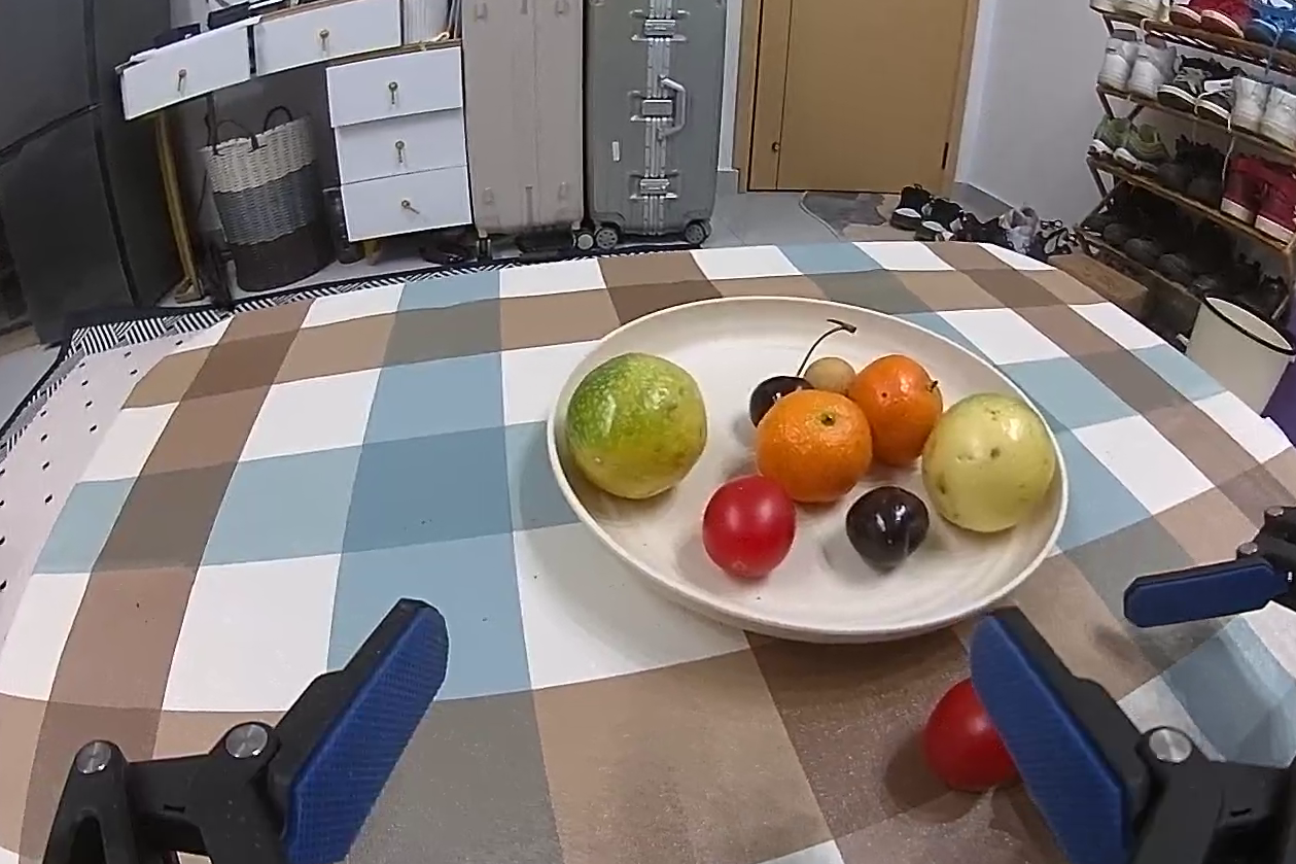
[INFO] the large green fruit near (635,421) width estimate: 4.6 centimeters
[INFO] the red tomato near (750,514) width estimate: 2.9 centimeters
[INFO] Distance (the large green fruit near (635,421), the cream plate near (825,593)): 8.2 centimeters
